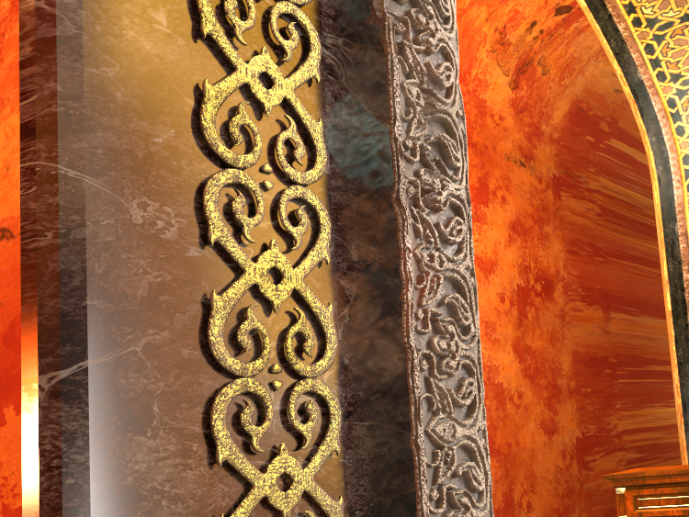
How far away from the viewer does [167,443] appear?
4.01ft

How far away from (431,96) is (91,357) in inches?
32.5

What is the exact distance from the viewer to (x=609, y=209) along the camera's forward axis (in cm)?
893

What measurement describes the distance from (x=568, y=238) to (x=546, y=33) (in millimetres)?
2075

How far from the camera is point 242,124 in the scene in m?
1.43

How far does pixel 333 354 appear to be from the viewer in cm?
144

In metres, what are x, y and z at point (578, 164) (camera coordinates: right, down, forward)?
(2.52, -1.08, 8.58)

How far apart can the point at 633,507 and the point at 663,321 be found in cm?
546

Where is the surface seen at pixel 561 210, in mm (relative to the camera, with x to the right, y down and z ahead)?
(2240, -540, 8190)

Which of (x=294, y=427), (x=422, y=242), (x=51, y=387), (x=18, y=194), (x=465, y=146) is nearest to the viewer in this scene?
(x=51, y=387)

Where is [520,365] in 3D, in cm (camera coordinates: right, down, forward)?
(159, 97, 713)

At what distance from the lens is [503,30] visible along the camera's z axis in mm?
7252

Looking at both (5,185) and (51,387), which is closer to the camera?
(51,387)

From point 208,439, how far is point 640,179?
9242 mm

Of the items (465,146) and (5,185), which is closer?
(5,185)

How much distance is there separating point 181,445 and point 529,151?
7167mm

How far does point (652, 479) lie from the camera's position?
4.41m

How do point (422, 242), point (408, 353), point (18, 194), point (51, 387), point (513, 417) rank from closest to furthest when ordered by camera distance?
point (51, 387) → point (18, 194) → point (408, 353) → point (422, 242) → point (513, 417)

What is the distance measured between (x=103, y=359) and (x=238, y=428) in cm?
23

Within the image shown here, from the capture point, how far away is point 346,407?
1.45 m

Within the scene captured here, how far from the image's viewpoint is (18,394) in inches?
46.6

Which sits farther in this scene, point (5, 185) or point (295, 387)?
point (295, 387)

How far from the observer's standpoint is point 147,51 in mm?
1362
